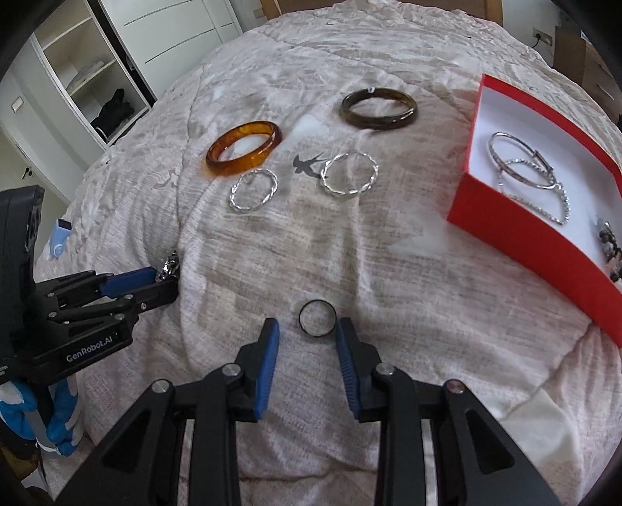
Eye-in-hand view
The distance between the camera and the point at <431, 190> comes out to 0.128 m.
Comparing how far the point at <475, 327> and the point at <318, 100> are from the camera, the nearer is the point at <475, 327>.
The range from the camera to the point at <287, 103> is 0.226 m.
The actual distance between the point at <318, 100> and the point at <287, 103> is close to 0.037 m.
